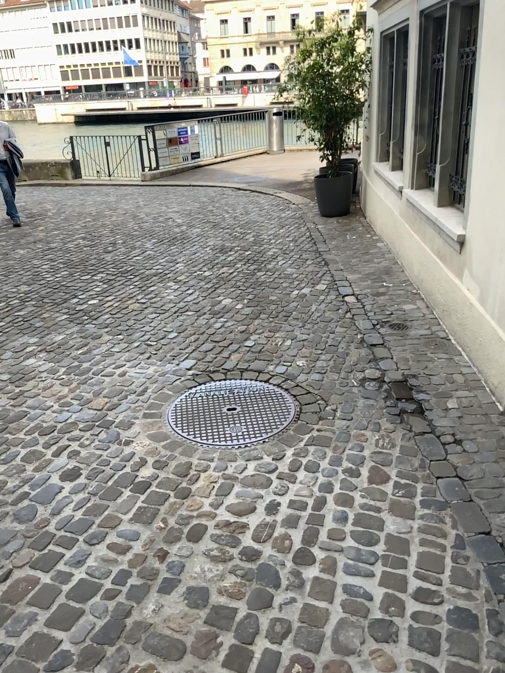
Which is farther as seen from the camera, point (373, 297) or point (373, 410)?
point (373, 297)

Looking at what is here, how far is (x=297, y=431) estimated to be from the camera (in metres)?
2.81

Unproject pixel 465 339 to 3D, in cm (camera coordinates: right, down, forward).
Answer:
(134, 6, 349)

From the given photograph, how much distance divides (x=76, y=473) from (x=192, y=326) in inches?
71.9

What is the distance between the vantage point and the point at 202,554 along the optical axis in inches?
79.7

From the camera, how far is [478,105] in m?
3.16

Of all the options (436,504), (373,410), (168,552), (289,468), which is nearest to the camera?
(168,552)

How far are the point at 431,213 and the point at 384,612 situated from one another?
3442mm

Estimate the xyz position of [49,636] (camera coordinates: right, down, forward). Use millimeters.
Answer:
(-621, 947, 1723)

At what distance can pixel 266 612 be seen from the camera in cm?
178

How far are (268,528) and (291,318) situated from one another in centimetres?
231

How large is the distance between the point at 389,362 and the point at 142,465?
1.71 m

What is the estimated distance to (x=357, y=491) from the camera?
2.34 metres

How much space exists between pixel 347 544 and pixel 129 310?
2.98 metres

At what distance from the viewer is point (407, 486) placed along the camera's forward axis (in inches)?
93.1

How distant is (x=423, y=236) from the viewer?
4.50 meters

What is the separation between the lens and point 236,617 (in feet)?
5.78

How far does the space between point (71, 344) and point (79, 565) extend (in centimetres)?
220

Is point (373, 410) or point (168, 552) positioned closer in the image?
point (168, 552)

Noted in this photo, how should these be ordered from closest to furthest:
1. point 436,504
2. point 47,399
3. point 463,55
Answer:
point 436,504 → point 47,399 → point 463,55

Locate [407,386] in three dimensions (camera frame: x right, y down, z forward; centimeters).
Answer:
(89, 33, 320)

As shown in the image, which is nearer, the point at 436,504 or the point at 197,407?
the point at 436,504

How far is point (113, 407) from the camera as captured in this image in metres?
3.08
